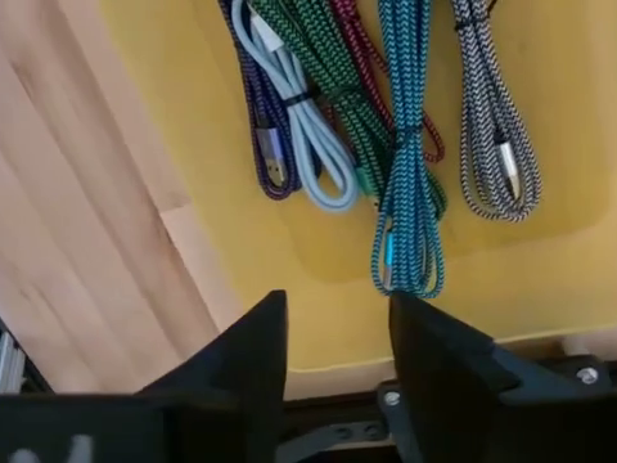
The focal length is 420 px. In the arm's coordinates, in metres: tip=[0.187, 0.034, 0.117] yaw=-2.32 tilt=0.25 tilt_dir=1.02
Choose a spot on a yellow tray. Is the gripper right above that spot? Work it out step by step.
Yellow tray: at (608, 263)
Going straight down, the gripper lands at: (377, 193)
Error right in the picture: about 0.119 m
Error up in the picture: about -0.038 m
Picture right, in the arm's axes = (cos(yaw), sin(yaw)) = (cos(-2.32), sin(-2.32)) = (-0.681, -0.732)
Picture up, in the arm's axes = (-sin(yaw), cos(yaw)) = (0.732, -0.681)
Move = error right * picture right + error up * picture up = 0.119 * (-0.681, -0.732) + (-0.038) * (0.732, -0.681) = (-0.109, -0.061) m
Goal = tip + move = (0.187, 0.034) + (-0.109, -0.061) = (0.078, -0.027) m
Length of the move = sqrt((-0.109)^2 + (-0.061)^2) = 0.125 m
Lined up (within 0.02 m)? 0.125 >= 0.02, so no
